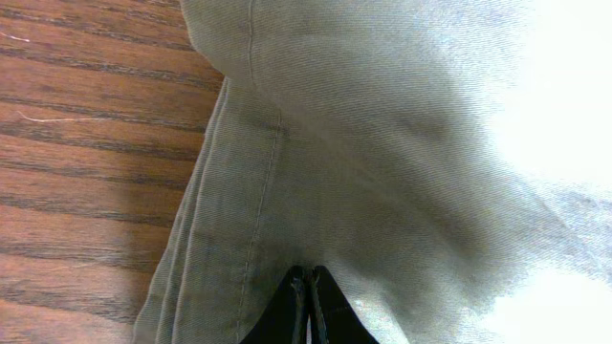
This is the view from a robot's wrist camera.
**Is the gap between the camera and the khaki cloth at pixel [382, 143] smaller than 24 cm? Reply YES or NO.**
YES

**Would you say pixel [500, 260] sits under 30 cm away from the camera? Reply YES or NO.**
YES

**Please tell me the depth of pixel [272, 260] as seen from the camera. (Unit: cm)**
9.7 cm

